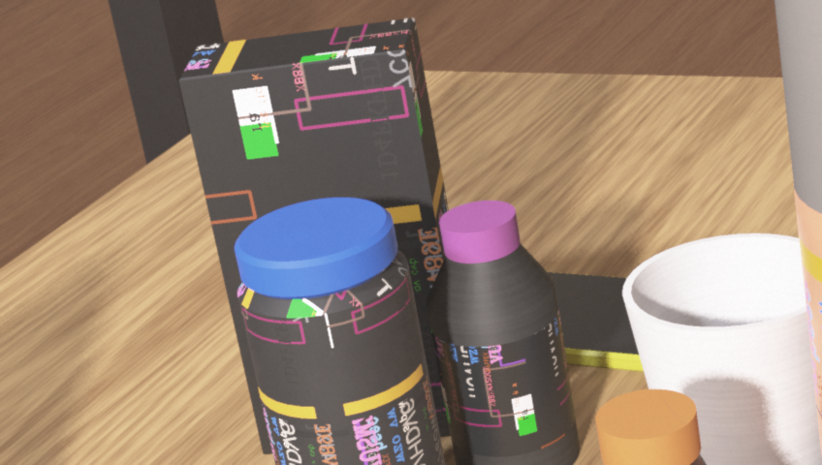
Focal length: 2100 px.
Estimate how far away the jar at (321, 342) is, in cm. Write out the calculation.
Physical size ~ 6.2 cm
Edges: (251, 356), (418, 324)
Size in pixels = sqrt((418 - 251)**2 + (356 - 324)**2) = 170 px
Depth = focal length * physical size / size in pixels = 2100 * 6.2 / 170 = 76.6 cm
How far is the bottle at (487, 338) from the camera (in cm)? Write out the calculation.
Physical size ~ 5.0 cm
Edges: (434, 347), (561, 326)
Size in pixels = sqrt((561 - 434)**2 + (347 - 326)**2) = 129 px
Depth = focal length * physical size / size in pixels = 2100 * 5.0 / 129 = 81.4 cm
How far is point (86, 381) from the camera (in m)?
0.99
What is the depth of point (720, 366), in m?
0.72
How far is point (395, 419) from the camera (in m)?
0.77
